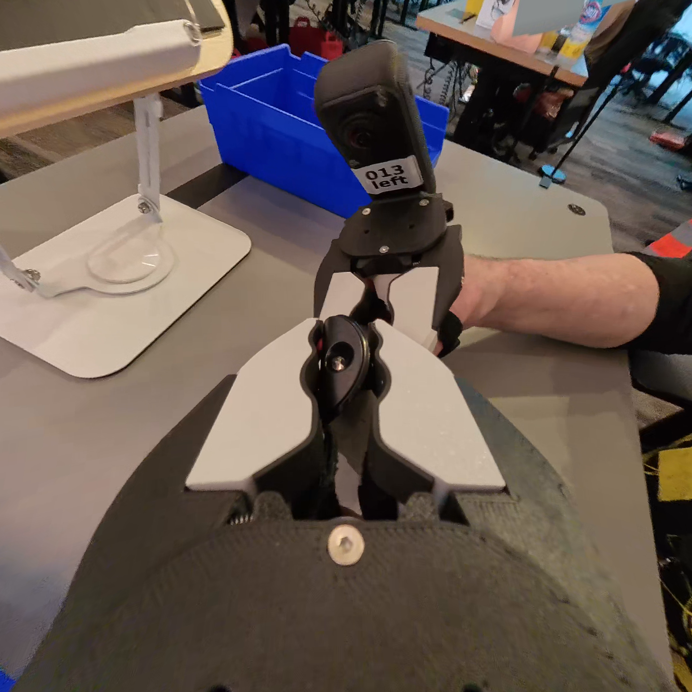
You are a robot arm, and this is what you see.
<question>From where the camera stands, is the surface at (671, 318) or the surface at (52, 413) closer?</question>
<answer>The surface at (52, 413).</answer>
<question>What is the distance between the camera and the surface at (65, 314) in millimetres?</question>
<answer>263 mm.</answer>
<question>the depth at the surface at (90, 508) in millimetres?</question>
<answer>197 mm.</answer>
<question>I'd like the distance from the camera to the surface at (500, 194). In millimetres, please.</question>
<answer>537 mm.</answer>
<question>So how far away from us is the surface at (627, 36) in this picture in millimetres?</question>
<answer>1396 mm.</answer>
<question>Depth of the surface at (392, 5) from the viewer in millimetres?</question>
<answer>4464 mm.</answer>
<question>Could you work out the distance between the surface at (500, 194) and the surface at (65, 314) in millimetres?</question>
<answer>655 mm.</answer>
